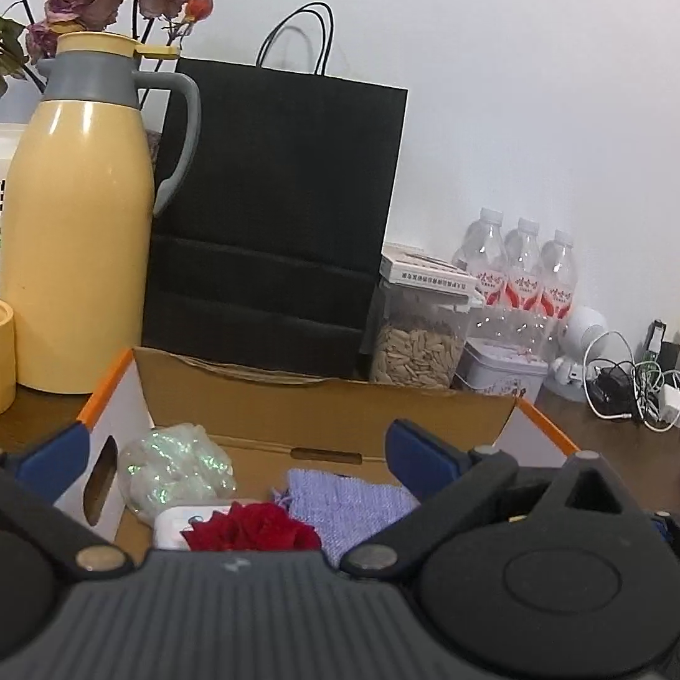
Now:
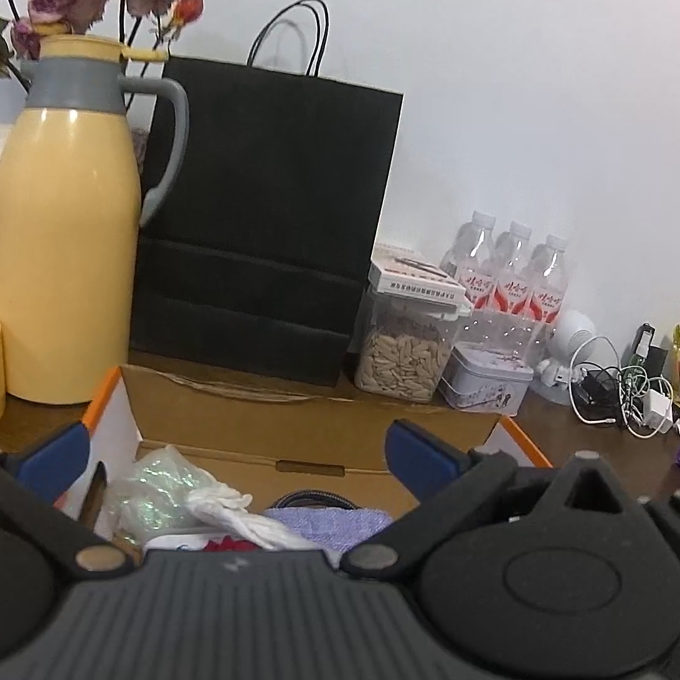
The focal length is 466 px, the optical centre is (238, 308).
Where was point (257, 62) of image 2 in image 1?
[265, 65]
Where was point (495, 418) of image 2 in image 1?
[513, 402]
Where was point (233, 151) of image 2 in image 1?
[244, 148]
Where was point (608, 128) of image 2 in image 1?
[610, 124]
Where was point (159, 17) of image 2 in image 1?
[171, 17]
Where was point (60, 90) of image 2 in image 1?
[76, 83]
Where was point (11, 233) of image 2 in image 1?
[25, 224]
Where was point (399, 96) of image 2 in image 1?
[404, 92]
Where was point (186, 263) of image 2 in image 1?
[198, 259]
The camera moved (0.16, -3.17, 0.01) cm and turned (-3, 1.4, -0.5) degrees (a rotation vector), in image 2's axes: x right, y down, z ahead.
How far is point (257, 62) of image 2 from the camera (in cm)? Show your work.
In image 1: (265, 65)
Lens distortion: too large to triangulate
Depth by eye ~ 52.6 cm
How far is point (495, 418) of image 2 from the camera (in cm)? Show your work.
In image 1: (513, 402)
Lens distortion: too large to triangulate
Depth by eye ~ 35.6 cm
